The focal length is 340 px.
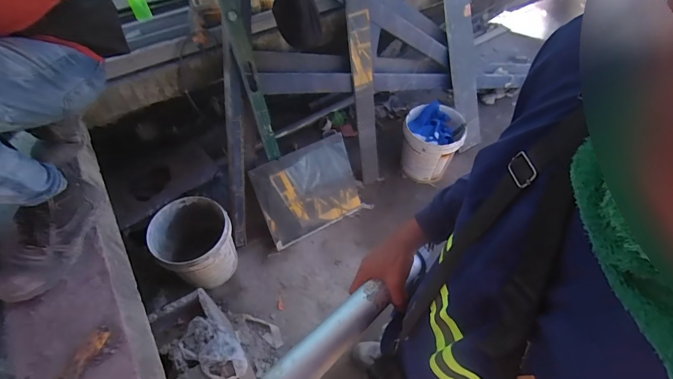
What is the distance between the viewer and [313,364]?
44.4cm

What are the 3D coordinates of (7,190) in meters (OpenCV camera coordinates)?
(-0.579, 0.002, 0.598)

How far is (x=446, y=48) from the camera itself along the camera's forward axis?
1744 mm

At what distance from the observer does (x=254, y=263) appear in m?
1.55

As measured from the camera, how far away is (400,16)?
1.58 metres

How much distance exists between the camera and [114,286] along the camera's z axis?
0.74 meters

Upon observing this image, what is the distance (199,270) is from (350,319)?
97.2 cm

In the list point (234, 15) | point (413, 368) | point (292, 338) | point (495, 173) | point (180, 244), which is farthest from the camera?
point (180, 244)

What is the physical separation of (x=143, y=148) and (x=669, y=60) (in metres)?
2.12

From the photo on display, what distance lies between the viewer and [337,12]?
1.47m

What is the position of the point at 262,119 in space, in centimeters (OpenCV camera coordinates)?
(-29.0, -27.4, 133.2)

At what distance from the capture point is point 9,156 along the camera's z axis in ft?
1.95

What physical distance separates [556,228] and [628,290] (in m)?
0.07

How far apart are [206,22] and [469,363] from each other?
1.32 meters

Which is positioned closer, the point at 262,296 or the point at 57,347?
the point at 57,347

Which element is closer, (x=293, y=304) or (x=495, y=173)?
(x=495, y=173)

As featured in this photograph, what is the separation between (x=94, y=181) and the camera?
96.3cm

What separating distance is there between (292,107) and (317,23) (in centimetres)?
82.4

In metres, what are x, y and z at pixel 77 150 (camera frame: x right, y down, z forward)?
(-0.735, -0.111, 0.964)

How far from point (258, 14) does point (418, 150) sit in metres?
0.92

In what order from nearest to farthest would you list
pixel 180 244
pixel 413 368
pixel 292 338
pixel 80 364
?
pixel 413 368, pixel 80 364, pixel 292 338, pixel 180 244

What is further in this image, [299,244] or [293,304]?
[299,244]

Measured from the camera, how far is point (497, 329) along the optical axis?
0.26m
